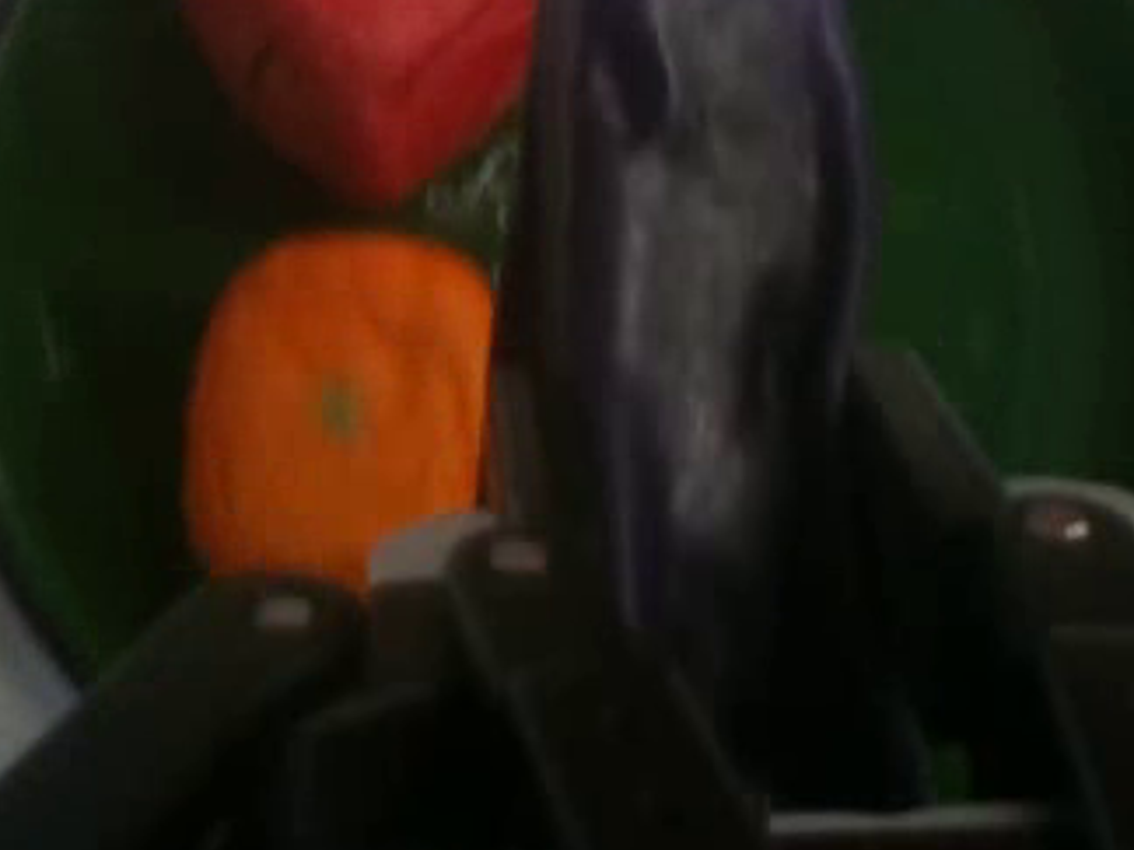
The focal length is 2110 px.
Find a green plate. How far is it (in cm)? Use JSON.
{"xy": [1072, 246], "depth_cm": 37.2}
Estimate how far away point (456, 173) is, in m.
0.38
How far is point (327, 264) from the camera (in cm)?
33.0
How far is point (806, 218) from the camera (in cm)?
16.8
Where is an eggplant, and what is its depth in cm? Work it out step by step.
Pixel: (677, 323)
Edges: (527, 132), (858, 105)
Size in pixels = sqrt((858 - 527)^2 + (132 - 105)^2) = 332 px
Physical size ≈ 2.7 cm
Distance from the camera = focal length * physical size / size in pixels = 2110 * 2.7 / 332 = 17.2 cm
